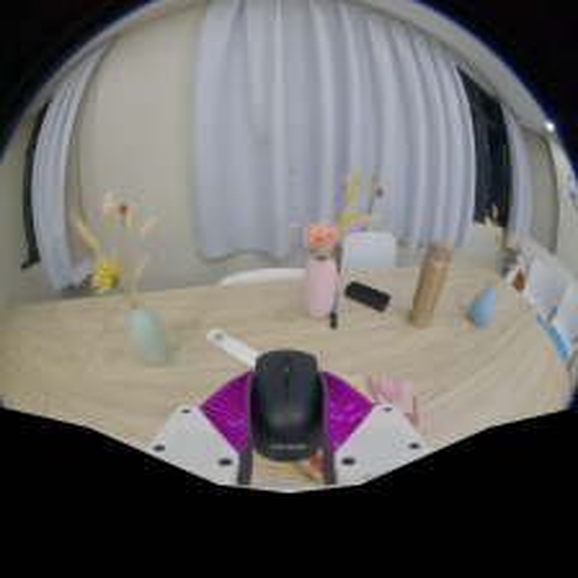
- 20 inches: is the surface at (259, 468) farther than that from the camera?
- no
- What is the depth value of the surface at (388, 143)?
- Its depth is about 83.4 centimetres.
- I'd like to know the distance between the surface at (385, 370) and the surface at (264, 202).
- Approximately 79.3 centimetres.
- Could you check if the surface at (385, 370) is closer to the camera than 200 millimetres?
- no
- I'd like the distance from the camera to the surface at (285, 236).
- Somewhere near 92.8 centimetres.
